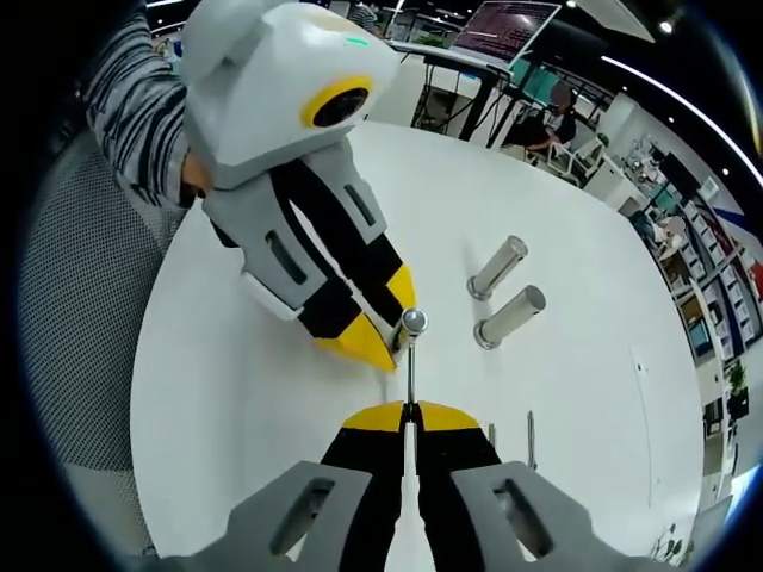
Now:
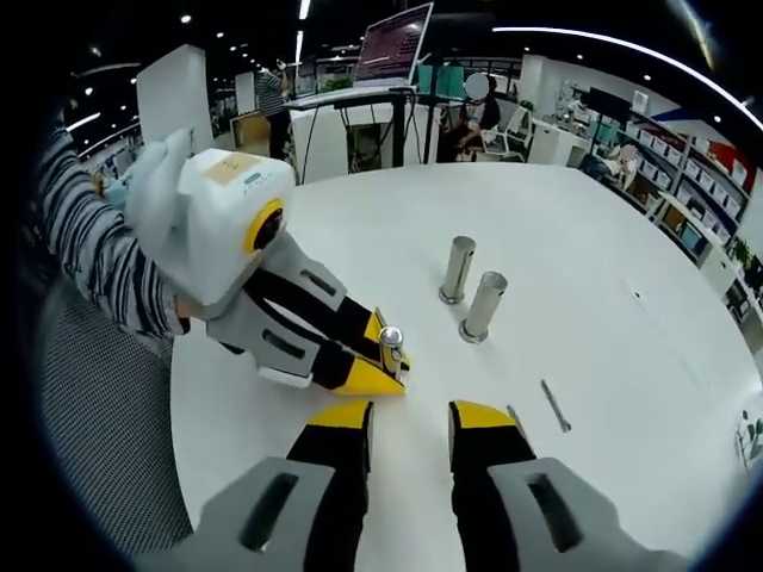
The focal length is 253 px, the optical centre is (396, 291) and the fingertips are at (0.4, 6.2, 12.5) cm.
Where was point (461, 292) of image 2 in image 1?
[491, 291]
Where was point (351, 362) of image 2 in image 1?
[353, 316]
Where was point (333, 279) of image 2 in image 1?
[376, 208]
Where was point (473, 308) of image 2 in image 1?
[499, 314]
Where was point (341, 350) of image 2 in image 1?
[349, 296]
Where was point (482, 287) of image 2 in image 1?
[519, 299]
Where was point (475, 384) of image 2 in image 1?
[469, 390]
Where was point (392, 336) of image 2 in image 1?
[416, 320]
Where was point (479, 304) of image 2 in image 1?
[507, 313]
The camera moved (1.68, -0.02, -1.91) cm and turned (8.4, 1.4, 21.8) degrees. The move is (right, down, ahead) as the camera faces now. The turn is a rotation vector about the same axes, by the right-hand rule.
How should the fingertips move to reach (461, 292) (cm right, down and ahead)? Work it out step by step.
In image 1: (491, 291)
Lens distortion: too large to triangulate
Depth ≈ 23.4 cm
Right of the camera = (x - centre x) × depth / focal length = (461 - 396) × 23.4 / 253 = 6.0 cm
Down from the camera = (y - centre y) × depth / focal length = (292 - 291) × 23.4 / 253 = 0.1 cm
Offset = (right, down, depth) - fingertips = (6.0, 0.1, 23.4) - (0.4, 6.2, 12.5) = (5.6, -6.1, 10.9) cm
Would closing now pinch that exact spot? no
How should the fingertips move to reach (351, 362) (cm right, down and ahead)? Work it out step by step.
In image 1: (353, 316)
Lens distortion: too large to triangulate
Depth ≈ 14.5 cm
Right of the camera ≈ -2.7 cm
Down from the camera ≈ 4.3 cm
Offset = (right, down, depth) - fingertips = (-2.7, 4.3, 14.5) - (0.4, 6.2, 12.5) = (-3.1, -1.9, 2.0) cm
Would closing now pinch that exact spot? no
